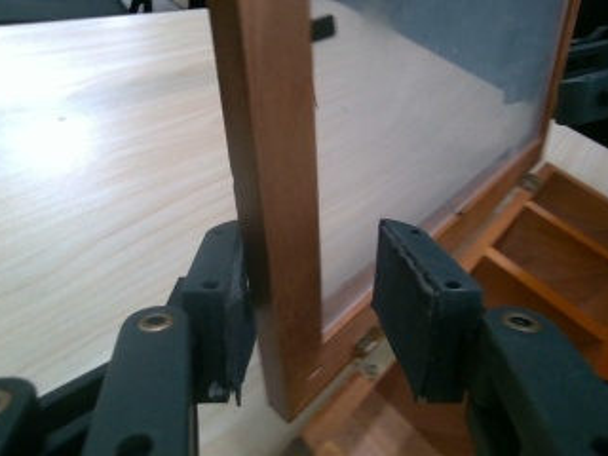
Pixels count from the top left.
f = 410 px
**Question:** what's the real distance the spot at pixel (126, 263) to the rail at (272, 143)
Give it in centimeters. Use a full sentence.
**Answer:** A string stretched from the spot at pixel (126, 263) to the rail at (272, 143) would measure 15.2 centimeters.

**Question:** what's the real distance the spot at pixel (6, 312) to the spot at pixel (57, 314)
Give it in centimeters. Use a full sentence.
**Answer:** A string stretched from the spot at pixel (6, 312) to the spot at pixel (57, 314) would measure 2.0 centimeters.

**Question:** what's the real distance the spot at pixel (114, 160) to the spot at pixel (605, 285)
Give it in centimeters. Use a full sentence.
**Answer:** A string stretched from the spot at pixel (114, 160) to the spot at pixel (605, 285) would measure 27.9 centimeters.

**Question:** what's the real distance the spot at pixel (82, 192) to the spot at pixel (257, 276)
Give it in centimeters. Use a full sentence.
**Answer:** A string stretched from the spot at pixel (82, 192) to the spot at pixel (257, 276) would measure 17.6 centimeters.

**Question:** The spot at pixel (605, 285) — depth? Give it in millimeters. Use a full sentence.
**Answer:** The z-distance from the camera to the spot at pixel (605, 285) is 224 millimeters.

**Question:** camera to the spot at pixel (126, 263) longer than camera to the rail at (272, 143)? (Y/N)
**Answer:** Y

